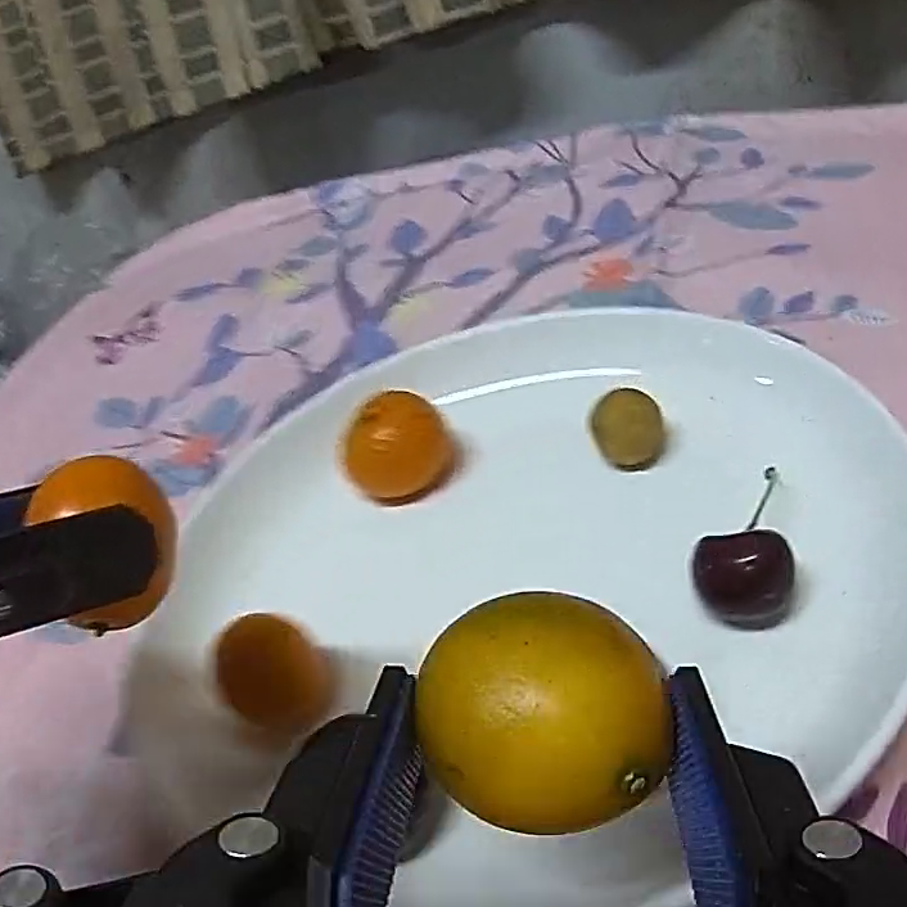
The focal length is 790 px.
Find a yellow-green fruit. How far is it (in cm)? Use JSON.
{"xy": [541, 695], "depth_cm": 10.6}
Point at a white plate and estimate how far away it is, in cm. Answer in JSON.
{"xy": [820, 690], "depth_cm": 19.2}
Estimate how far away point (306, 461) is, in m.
0.312
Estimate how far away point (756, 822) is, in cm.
8.0
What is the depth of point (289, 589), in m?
0.280
